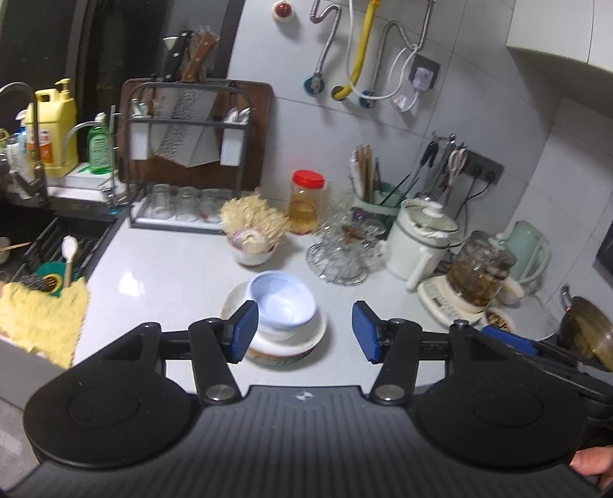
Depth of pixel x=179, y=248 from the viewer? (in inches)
26.0 in
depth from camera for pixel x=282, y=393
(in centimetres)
6.1 cm
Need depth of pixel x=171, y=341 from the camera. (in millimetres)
91 mm
